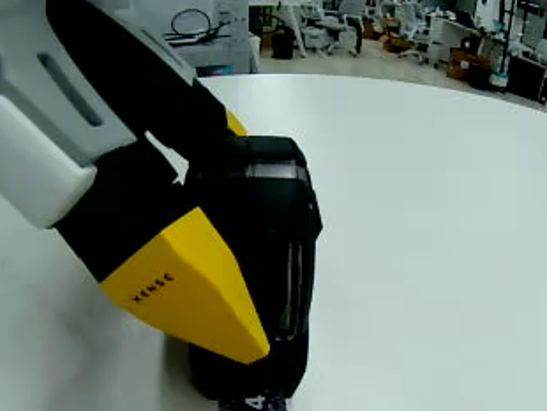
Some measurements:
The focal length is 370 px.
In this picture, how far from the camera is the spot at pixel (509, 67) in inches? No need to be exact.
150
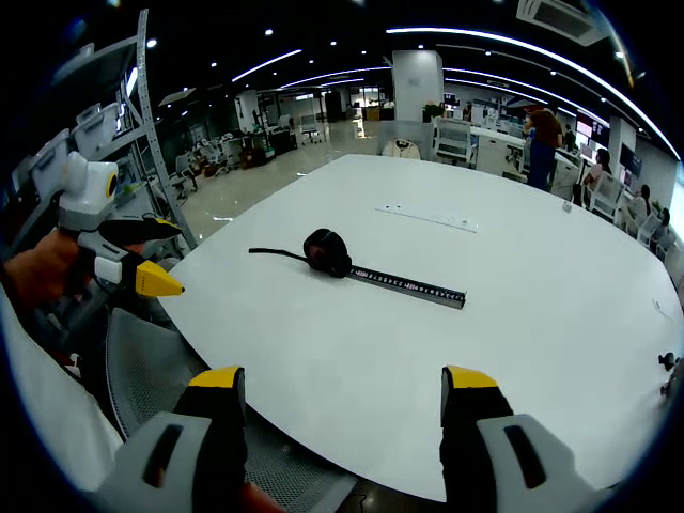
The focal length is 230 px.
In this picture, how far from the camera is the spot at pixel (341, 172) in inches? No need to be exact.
37
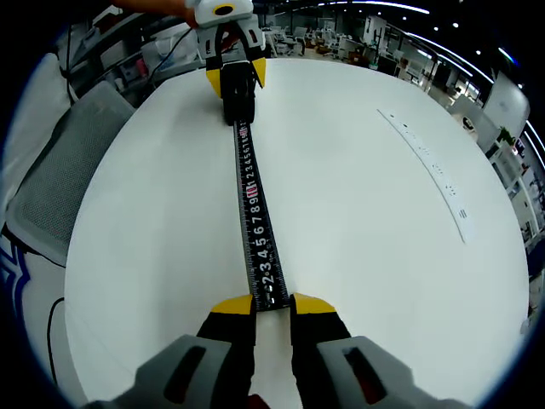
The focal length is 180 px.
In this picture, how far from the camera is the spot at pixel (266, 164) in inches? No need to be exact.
8
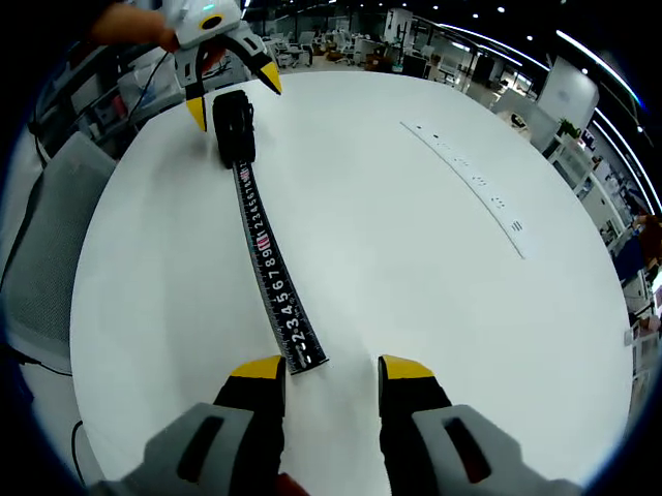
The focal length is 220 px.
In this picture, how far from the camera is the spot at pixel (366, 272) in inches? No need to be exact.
7
